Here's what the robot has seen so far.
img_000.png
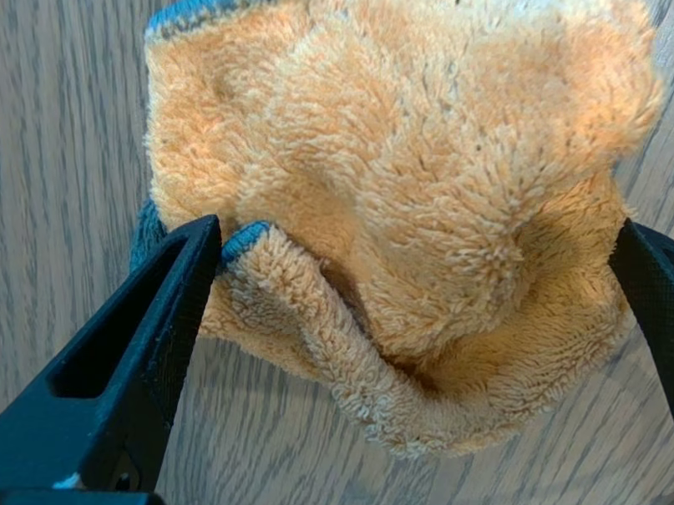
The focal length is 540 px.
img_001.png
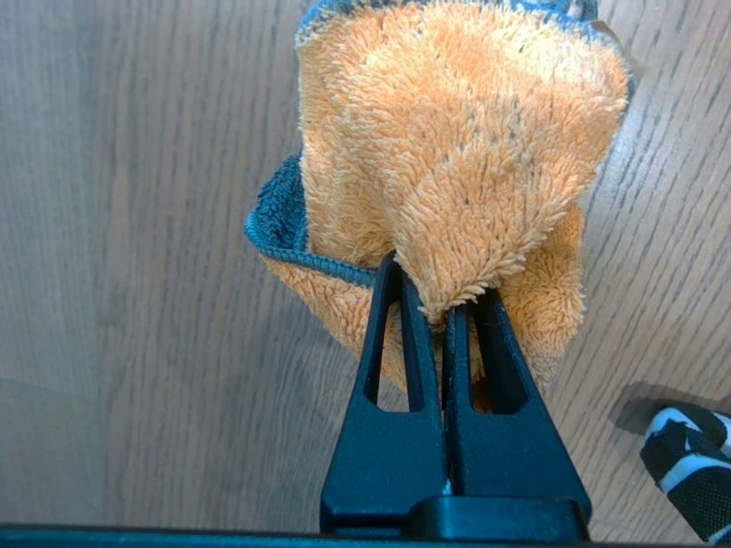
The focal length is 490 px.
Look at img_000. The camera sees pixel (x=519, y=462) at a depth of 7 in.
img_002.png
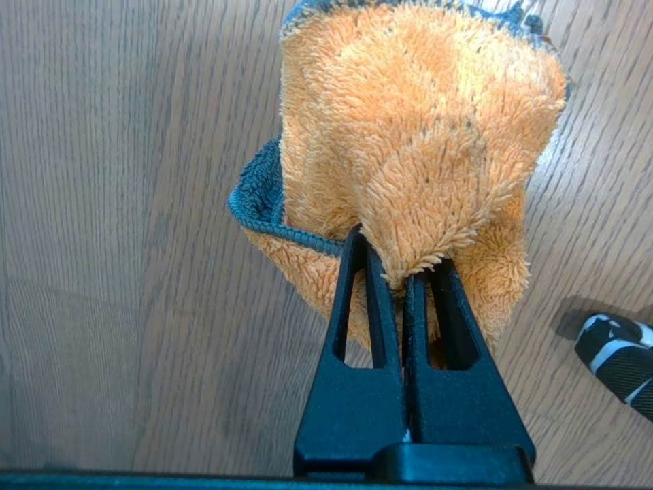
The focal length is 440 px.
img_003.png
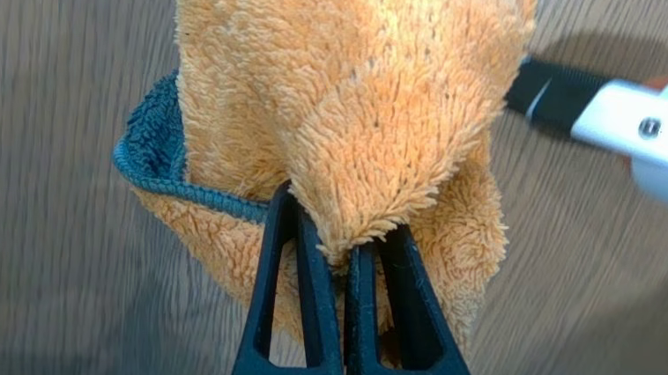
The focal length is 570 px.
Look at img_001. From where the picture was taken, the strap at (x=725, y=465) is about 8 in away.
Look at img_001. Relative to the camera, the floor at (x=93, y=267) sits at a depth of 12 in.
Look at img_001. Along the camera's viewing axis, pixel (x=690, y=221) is 9 in out.
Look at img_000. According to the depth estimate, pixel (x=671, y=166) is 5 in from the camera.
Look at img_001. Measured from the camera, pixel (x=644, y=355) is 10 in away.
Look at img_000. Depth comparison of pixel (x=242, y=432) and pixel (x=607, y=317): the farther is pixel (x=242, y=432).
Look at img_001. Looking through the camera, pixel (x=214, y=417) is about 13 in away.
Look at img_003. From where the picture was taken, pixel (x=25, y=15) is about 14 in away.
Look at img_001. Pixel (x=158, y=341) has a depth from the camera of 12 in.
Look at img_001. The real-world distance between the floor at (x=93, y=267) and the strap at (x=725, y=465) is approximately 14 in.
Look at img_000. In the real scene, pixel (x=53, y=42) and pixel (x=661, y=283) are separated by 5 in, point to point.
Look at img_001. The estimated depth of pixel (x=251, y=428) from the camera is 13 in.
